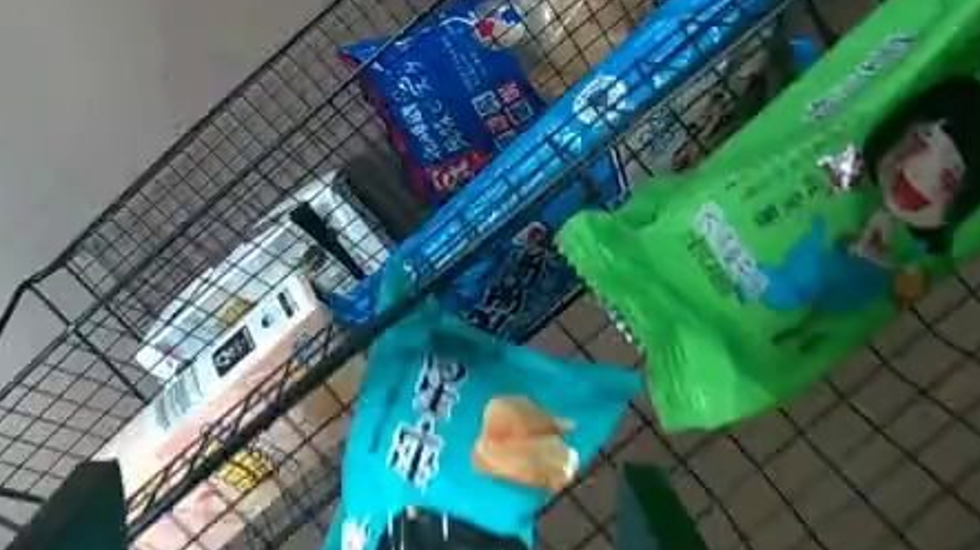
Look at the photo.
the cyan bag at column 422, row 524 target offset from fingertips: 0.8 cm right / 1.3 cm down / 0.5 cm forward.
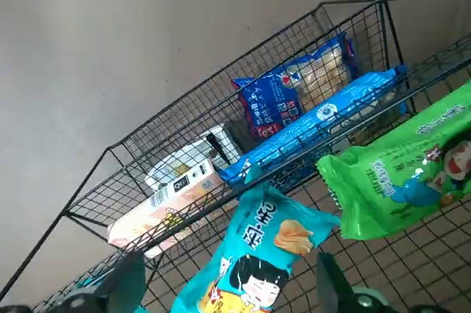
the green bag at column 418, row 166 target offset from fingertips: 8.8 cm right / 4.9 cm up / 0.9 cm back.
